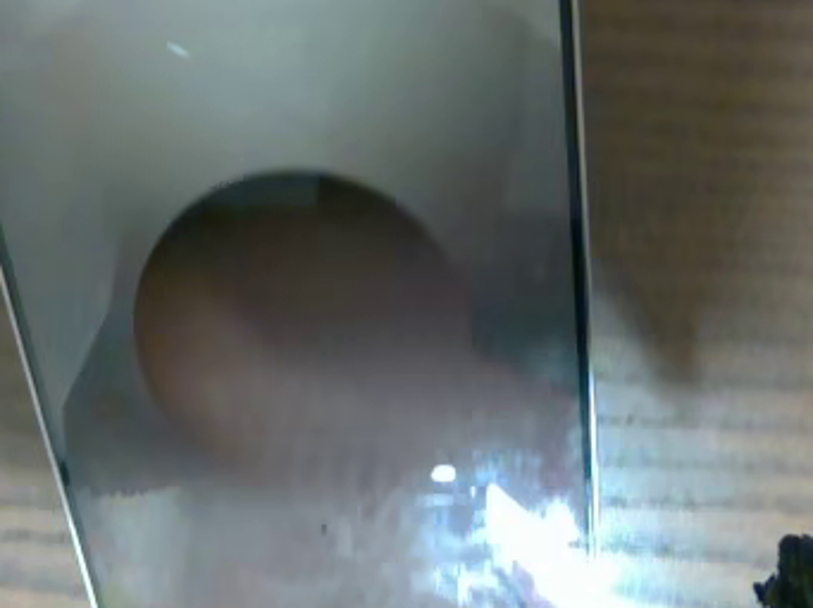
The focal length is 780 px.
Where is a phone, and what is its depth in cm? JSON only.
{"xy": [265, 98], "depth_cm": 9.6}
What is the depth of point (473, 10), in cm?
9.3
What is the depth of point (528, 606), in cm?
12.0
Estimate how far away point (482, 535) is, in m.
0.116
